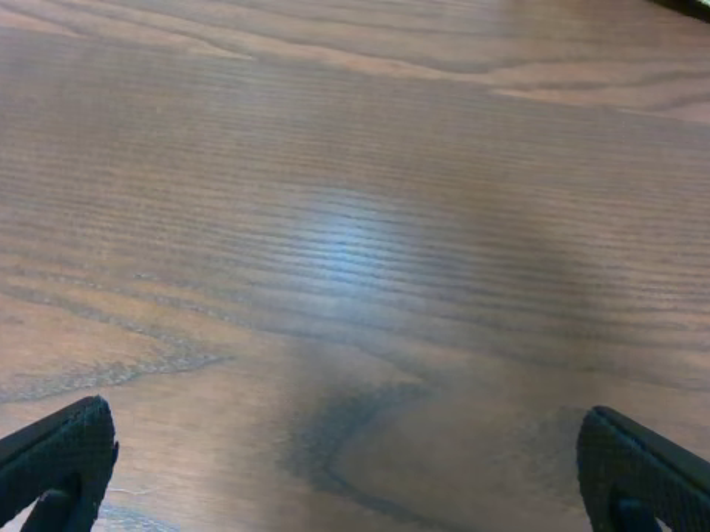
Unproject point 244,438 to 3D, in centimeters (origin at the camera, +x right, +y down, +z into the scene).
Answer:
(-4.1, 6.3, 17.5)

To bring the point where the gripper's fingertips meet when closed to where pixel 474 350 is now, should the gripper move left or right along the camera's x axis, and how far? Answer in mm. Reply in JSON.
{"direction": "right", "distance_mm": 52}

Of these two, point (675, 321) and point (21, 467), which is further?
point (675, 321)

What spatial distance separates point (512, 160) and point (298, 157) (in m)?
0.113

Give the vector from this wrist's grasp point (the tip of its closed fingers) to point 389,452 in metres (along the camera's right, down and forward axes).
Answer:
(0.016, 0.034, 0.082)

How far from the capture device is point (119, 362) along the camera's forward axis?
0.184 meters

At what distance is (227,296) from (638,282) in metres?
0.186

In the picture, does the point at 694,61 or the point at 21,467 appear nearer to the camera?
the point at 21,467

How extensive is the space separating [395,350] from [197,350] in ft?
0.261

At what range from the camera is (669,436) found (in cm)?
18.9

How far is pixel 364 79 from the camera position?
0.911 feet

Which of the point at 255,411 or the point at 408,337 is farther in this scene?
the point at 408,337

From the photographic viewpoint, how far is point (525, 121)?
271 millimetres

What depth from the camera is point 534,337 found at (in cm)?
20.5

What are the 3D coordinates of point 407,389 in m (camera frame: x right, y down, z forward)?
(0.020, 0.048, 0.189)

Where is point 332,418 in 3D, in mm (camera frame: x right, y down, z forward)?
(-9, 58, 181)

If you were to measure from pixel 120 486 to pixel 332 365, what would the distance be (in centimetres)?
8.6

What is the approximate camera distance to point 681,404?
0.196 metres

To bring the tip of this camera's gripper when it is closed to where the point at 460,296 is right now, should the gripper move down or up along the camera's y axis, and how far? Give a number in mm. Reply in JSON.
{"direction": "up", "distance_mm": 21}

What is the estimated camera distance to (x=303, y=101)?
0.868 feet

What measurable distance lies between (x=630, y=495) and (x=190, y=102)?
256mm

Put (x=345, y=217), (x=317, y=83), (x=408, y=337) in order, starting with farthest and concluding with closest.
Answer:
(x=317, y=83)
(x=345, y=217)
(x=408, y=337)

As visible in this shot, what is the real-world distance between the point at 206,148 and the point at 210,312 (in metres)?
0.092

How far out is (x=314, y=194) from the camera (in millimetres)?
233

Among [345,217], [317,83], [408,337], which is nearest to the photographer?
[408,337]

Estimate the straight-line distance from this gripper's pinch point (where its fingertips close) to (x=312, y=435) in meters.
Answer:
0.089

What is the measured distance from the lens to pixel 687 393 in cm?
19.9
